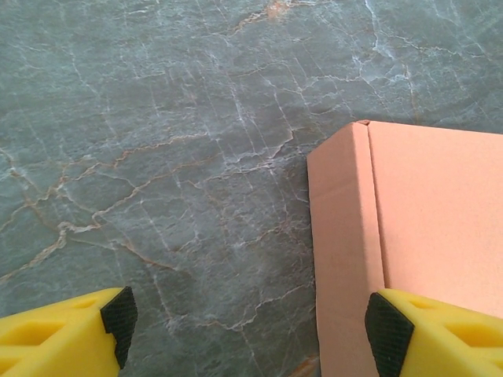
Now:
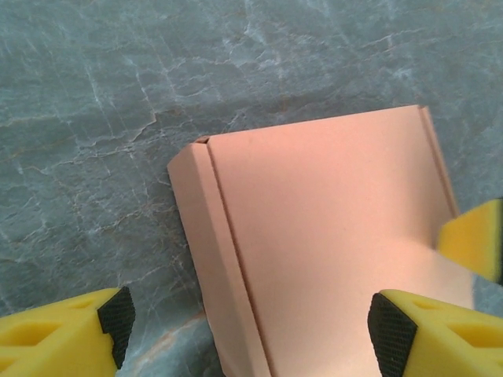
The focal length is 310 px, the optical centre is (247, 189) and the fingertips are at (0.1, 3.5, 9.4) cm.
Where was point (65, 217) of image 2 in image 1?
[214, 229]
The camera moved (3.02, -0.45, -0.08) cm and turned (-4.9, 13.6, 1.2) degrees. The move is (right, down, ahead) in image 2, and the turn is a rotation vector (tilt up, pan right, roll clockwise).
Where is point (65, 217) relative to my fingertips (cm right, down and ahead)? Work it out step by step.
In image 1: (214, 229)
Lens distortion: small
With the camera's turn undone = (214, 229) rotated by (4.9, -13.6, -1.2) degrees = (137, 205)
Parallax in x = 137 - 65 = 72 px
Pixels from centre = 137 - 247 = -110 px
Depth = (focal length × move right - pixels from centre × move ahead) / parallax = (310 × 3.02 - (-110) × (-0.08)) / 72 = (936.2 - 8.8) / 72 = 927.4 / 72 = 12.9 cm
Right of the camera = (x - centre x) × depth / focal length = (65 - 247) × 12.9 / 310 = -7.6 cm
Down from the camera = (y - centre y) × depth / focal length = (217 - 189) × 12.9 / 310 = 1.2 cm
From the fingertips = (right, down, depth) - fingertips = (-7.6, 1.2, 12.9) - (0.1, 3.5, 9.4) = (-7.7, -2.3, 3.5) cm
Would the fingertips close on that exact spot? no
